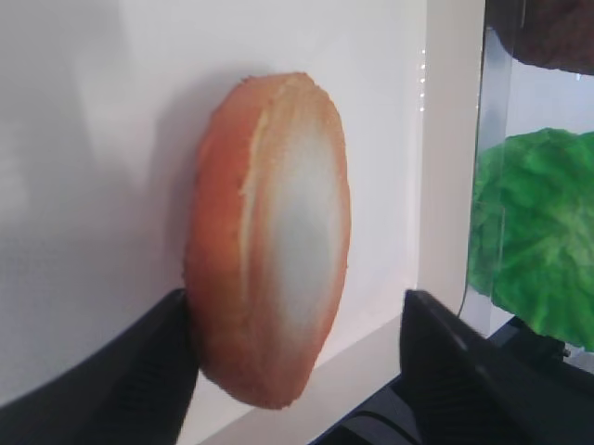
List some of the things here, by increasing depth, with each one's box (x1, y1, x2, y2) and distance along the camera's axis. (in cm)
- green lettuce: [469, 129, 594, 350]; 26.0 cm
- clear plastic container: [460, 0, 594, 335]; 30.4 cm

